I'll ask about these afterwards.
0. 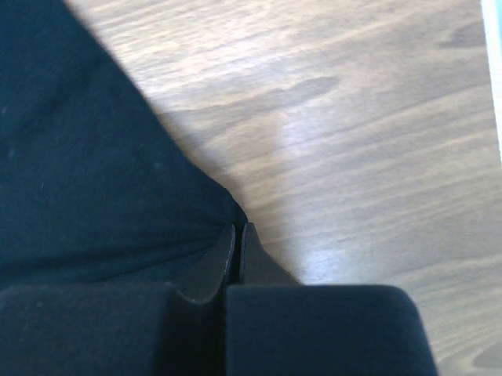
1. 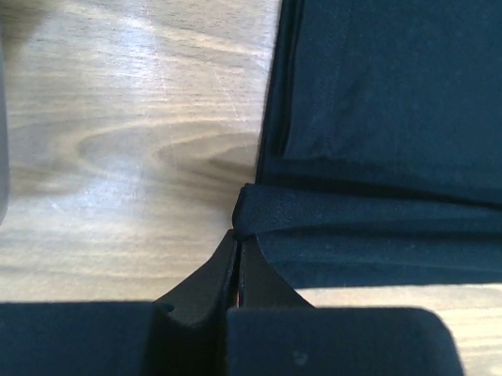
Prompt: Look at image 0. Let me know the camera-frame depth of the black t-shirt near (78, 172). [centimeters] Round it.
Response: Roughly 15cm

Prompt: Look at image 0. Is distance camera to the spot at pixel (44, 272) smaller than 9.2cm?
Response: No

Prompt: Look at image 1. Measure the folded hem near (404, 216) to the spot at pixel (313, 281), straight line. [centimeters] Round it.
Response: Roughly 6cm

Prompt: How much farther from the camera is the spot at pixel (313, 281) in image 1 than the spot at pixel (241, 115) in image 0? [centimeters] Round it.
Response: 6cm

